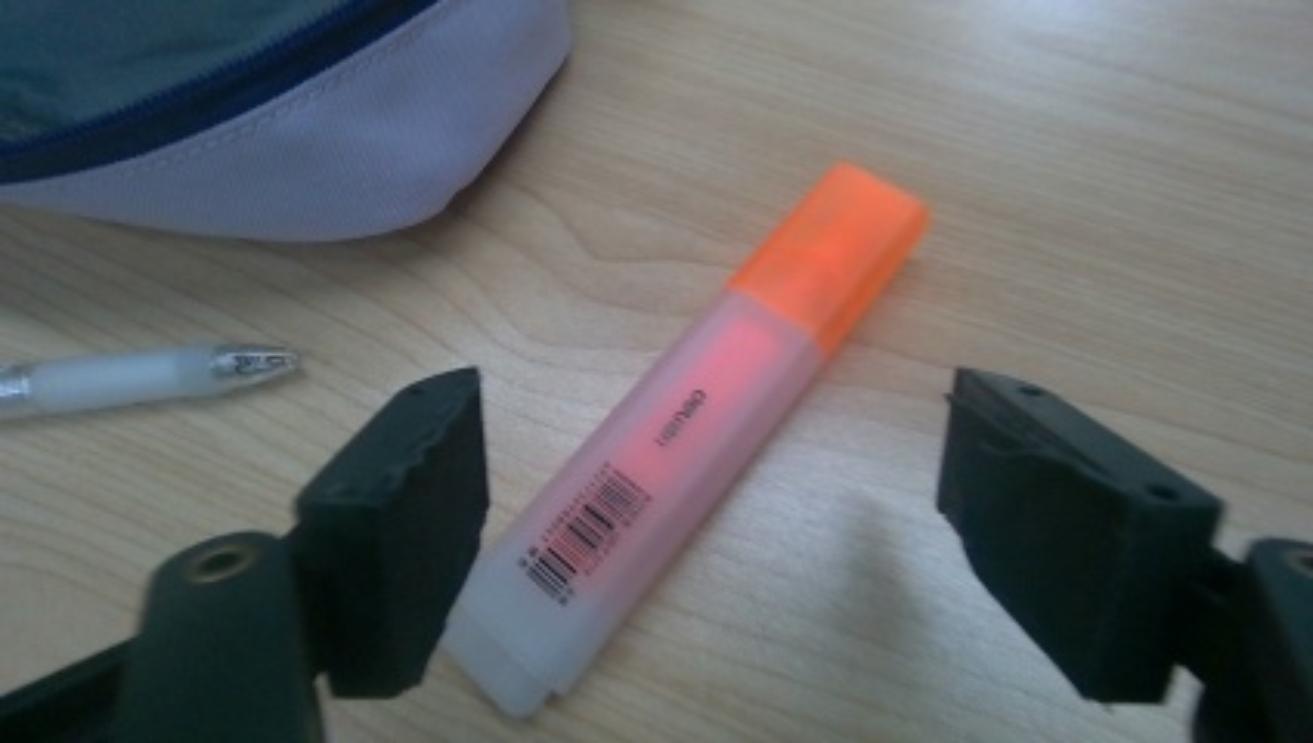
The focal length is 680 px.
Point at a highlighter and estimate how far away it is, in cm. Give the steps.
Position in the image: (704, 425)
Endpoints: (475, 683), (885, 183)
Size in the image = sqrt((885 - 475)^2 + (683 - 183)^2) = 647 px
True size ≈ 12.2 cm
Depth = focal length * true size / size in the image = 680 * 12.2 / 647 = 12.8 cm
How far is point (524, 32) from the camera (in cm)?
15.4
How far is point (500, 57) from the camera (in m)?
0.15
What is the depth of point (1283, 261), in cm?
14.2
